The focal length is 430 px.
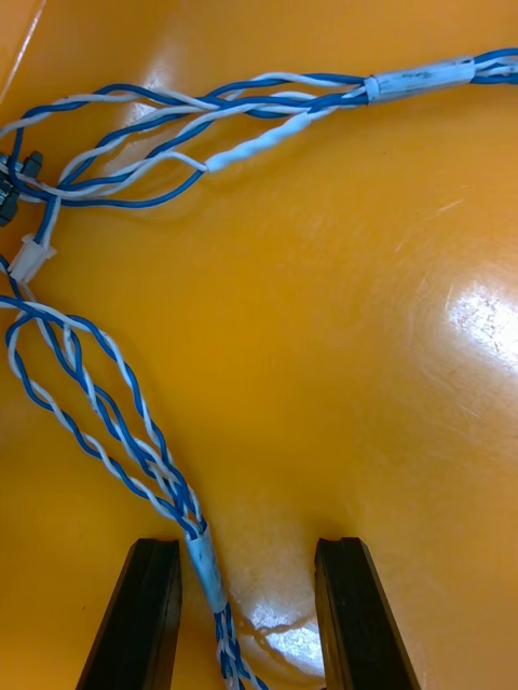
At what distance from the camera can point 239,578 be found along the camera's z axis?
0.342 ft

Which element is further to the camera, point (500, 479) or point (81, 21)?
point (500, 479)

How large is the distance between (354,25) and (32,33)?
0.198 ft

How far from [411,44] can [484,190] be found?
0.103 ft

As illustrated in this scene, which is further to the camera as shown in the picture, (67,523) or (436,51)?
(67,523)

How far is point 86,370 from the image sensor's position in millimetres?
93

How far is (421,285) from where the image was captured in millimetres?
90

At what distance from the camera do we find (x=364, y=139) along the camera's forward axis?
84 millimetres

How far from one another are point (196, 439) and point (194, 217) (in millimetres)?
48

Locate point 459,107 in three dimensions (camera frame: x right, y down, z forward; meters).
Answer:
(0.041, -0.047, 0.083)

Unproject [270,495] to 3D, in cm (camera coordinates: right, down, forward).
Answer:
(0.5, 3.5, 10.0)

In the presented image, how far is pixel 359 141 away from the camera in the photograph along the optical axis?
0.275ft

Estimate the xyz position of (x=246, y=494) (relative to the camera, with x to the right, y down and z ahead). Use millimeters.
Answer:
(-1, 35, 100)

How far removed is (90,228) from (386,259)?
62 millimetres

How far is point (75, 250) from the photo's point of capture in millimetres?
88

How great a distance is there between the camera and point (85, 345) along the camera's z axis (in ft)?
0.30

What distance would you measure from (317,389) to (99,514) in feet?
0.20

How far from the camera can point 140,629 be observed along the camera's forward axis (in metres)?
0.08

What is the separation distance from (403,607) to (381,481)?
0.04 m

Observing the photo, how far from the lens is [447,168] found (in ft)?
0.28
